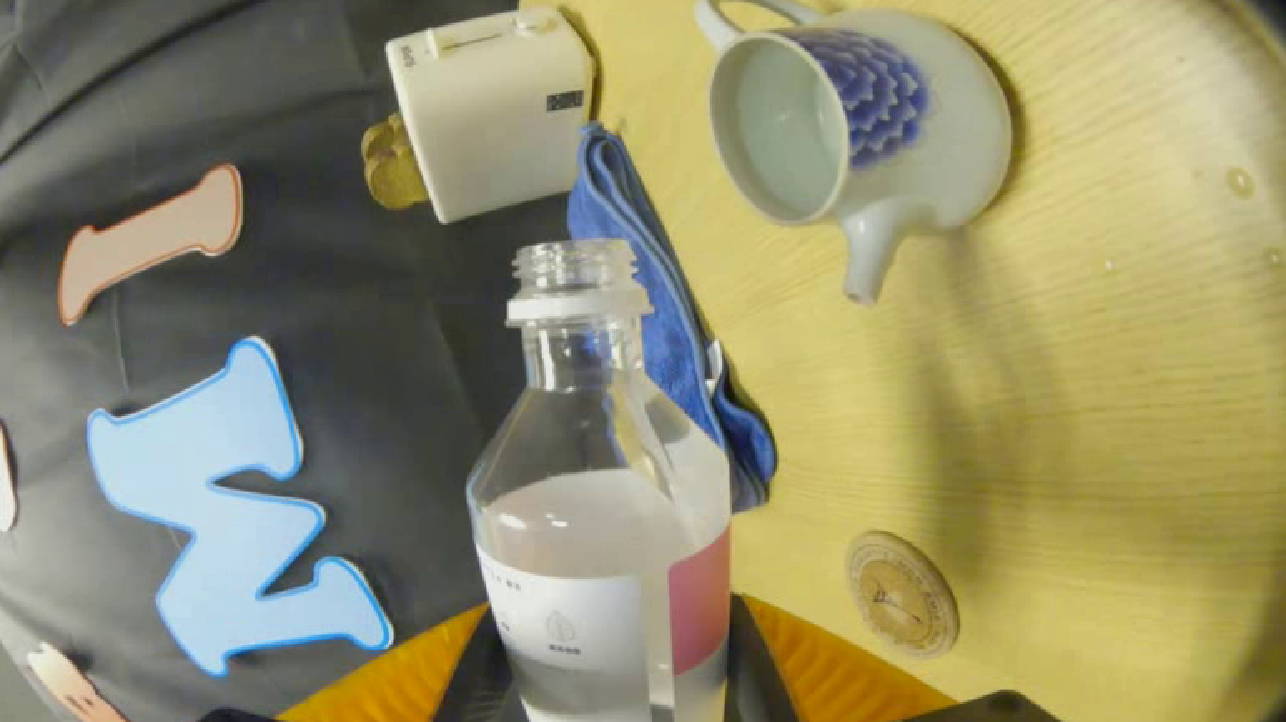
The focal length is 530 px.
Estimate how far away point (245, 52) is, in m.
0.530
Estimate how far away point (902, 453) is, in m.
0.212
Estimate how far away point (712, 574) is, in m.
0.097
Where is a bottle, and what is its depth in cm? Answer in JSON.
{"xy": [596, 484], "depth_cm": 9.3}
